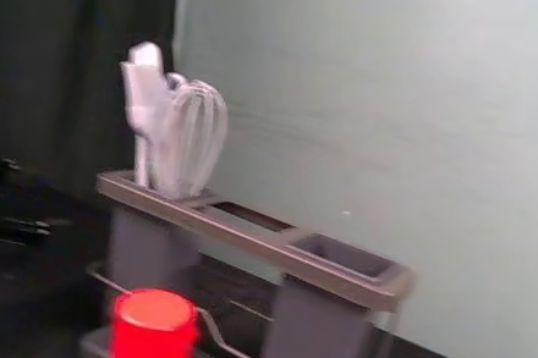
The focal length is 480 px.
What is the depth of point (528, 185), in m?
0.72
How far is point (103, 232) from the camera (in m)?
0.68
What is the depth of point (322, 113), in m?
0.85
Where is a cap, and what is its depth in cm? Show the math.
Pixel: (155, 321)
Edge pixels: (113, 333), (197, 333)
Span in pixels = 197 − 113 = 84 px
Actual span ≈ 3.1 cm
Depth = focal length × actual span / span in pixels = 480 × 3.1 / 84 = 17.7 cm
